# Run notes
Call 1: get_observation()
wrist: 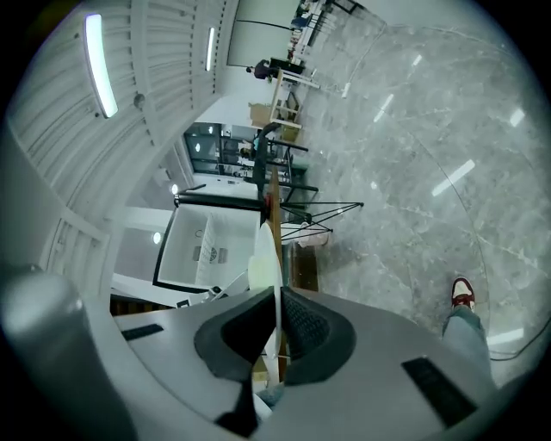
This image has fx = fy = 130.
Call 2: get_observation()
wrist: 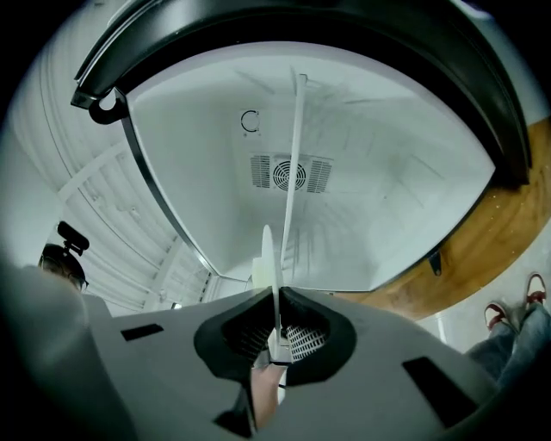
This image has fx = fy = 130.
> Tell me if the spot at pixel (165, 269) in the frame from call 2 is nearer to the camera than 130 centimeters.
no
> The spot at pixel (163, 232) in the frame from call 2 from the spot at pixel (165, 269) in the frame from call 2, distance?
77.8 centimeters or so.
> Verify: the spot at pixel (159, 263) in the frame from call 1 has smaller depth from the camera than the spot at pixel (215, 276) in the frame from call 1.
yes
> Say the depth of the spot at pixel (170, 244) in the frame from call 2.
It's roughly 242.5 centimeters from the lens.
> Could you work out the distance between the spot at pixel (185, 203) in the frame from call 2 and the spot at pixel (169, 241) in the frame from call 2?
roughly 307.2 centimeters
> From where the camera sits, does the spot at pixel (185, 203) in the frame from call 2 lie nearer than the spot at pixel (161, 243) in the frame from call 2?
yes
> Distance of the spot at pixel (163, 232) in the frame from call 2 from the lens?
Around 220.6 centimeters.
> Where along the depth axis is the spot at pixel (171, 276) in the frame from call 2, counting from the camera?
Looks like 245.4 centimeters.
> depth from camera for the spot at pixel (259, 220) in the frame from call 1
Looks like 81.0 centimeters.
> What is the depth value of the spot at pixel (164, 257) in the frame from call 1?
Roughly 54.9 centimeters.
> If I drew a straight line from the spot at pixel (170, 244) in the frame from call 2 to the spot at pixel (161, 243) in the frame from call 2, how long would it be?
Looks like 24.8 centimeters.
